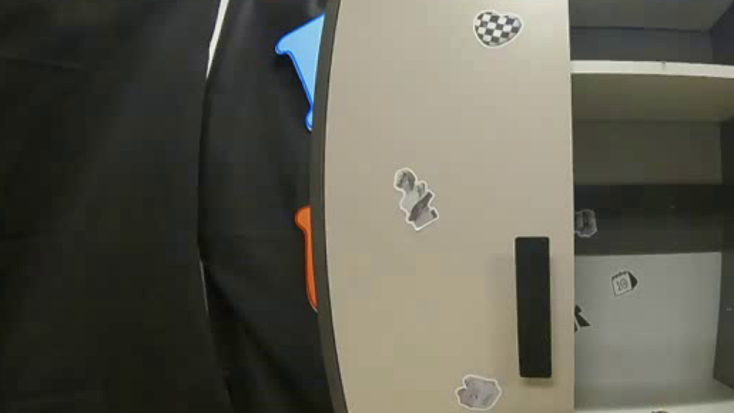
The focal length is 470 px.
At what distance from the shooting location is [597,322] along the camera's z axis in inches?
24.06

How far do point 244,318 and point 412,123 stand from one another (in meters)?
0.854

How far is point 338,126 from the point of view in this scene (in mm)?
453

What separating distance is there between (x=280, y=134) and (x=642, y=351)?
91.4 centimetres

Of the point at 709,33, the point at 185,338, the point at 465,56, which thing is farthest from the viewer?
the point at 185,338

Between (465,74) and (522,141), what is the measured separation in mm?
92

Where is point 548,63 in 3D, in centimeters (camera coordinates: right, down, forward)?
(15.6, -15.3, 37.7)

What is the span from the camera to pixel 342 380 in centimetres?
46.1

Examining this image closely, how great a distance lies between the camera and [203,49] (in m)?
1.057

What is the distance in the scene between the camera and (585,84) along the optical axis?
417 mm

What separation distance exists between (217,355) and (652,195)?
1.075 m

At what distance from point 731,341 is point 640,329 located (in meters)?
0.150

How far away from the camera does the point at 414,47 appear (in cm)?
42.6

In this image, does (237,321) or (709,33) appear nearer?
(709,33)

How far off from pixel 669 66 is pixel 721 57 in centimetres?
26.0

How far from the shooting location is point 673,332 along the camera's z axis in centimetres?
56.3

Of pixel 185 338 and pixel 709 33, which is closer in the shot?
pixel 709 33

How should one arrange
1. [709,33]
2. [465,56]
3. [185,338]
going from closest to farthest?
1. [465,56]
2. [709,33]
3. [185,338]

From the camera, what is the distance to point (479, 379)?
1.328ft

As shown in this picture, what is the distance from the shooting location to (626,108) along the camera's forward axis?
50.2cm

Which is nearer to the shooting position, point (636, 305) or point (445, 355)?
point (445, 355)

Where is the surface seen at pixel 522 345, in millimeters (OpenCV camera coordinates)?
(127, 137, 358)

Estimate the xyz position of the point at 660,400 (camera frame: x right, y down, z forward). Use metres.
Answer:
(0.381, 0.315, 0.478)
